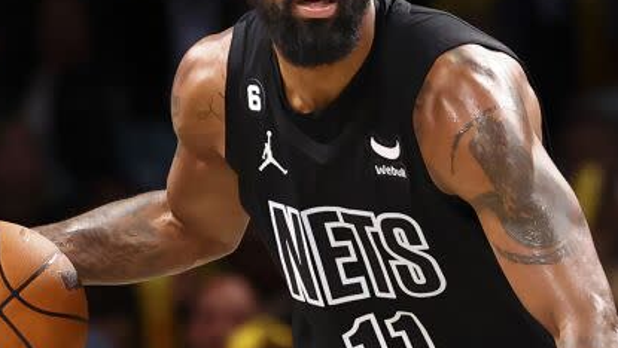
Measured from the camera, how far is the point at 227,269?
659 inches

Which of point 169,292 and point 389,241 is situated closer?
point 389,241

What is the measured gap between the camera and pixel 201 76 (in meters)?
8.77

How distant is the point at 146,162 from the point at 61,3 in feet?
2.29

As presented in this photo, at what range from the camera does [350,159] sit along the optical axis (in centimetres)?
805

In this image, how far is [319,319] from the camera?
8.31 m

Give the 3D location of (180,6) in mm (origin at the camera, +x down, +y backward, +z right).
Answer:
(-667, -17688, -510)

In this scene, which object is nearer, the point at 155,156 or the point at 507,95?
the point at 507,95

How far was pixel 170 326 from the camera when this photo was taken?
635 inches

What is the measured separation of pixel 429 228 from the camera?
7.93 metres

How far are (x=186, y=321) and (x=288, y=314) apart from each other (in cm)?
47

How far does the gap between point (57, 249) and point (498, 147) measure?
1.70m

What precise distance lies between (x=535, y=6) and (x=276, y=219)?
10356 mm

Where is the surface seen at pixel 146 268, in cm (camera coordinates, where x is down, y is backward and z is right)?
(20, -921, -34)

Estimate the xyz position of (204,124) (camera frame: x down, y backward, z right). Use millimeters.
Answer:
(-99, -8783, -206)

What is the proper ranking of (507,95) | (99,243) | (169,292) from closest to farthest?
1. (507,95)
2. (99,243)
3. (169,292)

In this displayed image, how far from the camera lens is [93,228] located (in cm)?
922

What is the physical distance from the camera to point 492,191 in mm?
7596

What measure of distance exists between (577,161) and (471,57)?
30.1 ft

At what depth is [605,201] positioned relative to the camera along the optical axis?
641 inches

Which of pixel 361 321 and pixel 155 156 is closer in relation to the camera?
pixel 361 321

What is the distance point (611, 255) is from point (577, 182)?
0.67 metres

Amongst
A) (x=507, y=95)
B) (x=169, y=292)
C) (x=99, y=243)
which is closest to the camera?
(x=507, y=95)
